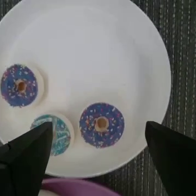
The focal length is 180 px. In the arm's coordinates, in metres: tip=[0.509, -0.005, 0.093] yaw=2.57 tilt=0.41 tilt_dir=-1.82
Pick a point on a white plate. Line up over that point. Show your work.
White plate: at (138, 71)
Spot straight below the gripper: (104, 121)
Error right in the image ≈ 0.036 m
Error up in the image ≈ 0.054 m
Image right, in the arm's axes = (cos(yaw), sin(yaw)) = (cos(2.57), sin(2.57)) = (-0.841, 0.541)
Image up, in the arm's axes = (-sin(yaw), cos(yaw)) = (-0.541, -0.841)
Move = error right × image right + error up × image up = 0.036 × (-0.841, 0.541) + 0.054 × (-0.541, -0.841) = (-0.059, -0.026) m
Goal = tip + move = (0.509, -0.005) + (-0.059, -0.026) = (0.450, -0.031) m
Length of the move = √((-0.059)² + (-0.026)²) = 0.064 m
Already lined up (within 0.02 m)? 0.064 ≥ 0.02, so no
